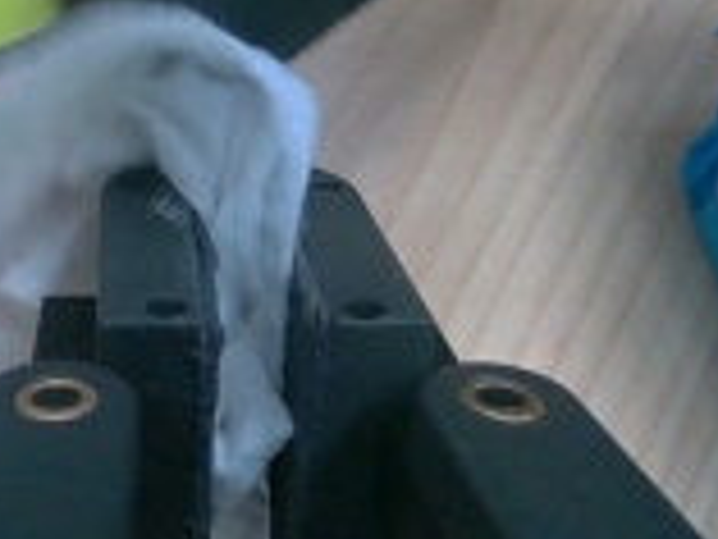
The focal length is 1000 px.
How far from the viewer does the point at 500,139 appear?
20.5cm

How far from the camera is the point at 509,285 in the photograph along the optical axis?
190 mm

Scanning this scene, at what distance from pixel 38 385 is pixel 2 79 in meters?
0.034

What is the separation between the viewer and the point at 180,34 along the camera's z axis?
0.280 feet

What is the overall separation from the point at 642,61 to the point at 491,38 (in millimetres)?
30

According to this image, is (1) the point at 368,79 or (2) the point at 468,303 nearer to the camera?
(2) the point at 468,303

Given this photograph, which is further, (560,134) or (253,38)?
(560,134)

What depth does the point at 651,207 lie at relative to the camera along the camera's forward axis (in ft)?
0.664

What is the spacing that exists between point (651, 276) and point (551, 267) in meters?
0.018

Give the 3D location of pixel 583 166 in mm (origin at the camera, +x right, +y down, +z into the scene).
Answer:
(41, -20, 204)

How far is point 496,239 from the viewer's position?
194mm

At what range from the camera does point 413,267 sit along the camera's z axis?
0.189m

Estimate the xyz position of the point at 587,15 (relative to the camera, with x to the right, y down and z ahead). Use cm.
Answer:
(4.7, -5.4, 22.4)

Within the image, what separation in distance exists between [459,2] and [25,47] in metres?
0.149

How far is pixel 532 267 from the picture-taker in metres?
0.192

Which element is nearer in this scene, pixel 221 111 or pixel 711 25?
pixel 221 111

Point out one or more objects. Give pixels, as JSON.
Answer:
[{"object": "folded white wipe", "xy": [166, 153]}]

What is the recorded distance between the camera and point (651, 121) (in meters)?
0.212
